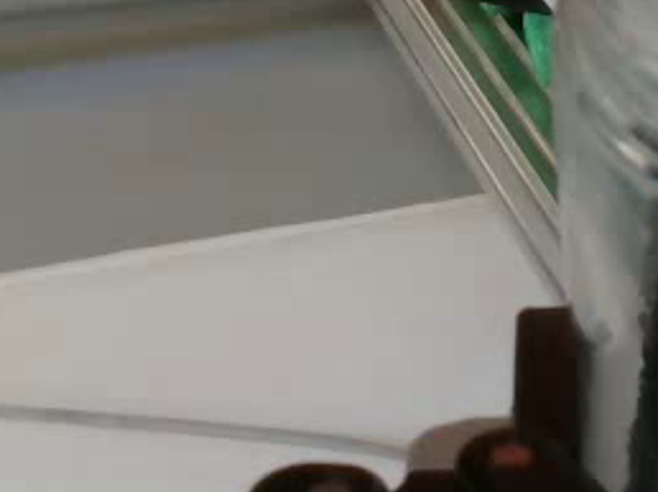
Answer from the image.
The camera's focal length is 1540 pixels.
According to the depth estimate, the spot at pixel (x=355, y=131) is 107.5 cm from the camera.
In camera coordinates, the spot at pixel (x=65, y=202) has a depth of 100.3 cm.
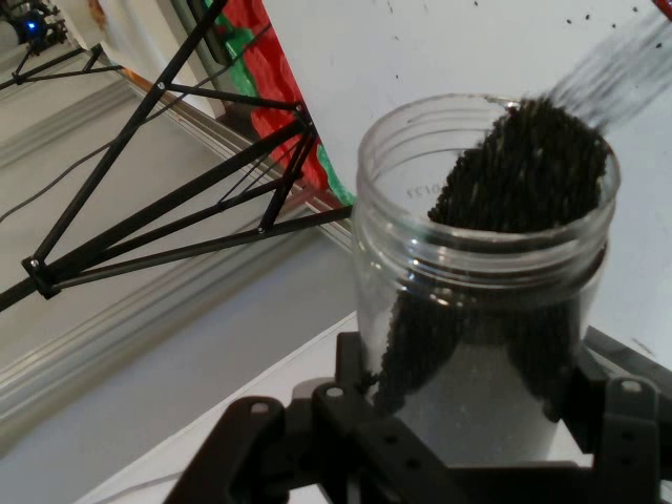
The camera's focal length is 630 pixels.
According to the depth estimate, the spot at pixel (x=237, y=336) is 104.3 cm from the camera.
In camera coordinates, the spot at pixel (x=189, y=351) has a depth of 105.5 cm.
